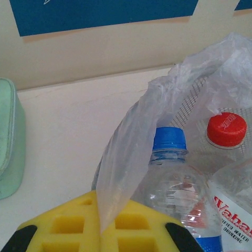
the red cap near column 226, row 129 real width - 3.1 centimetres
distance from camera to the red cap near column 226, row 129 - 16.6 centimetres
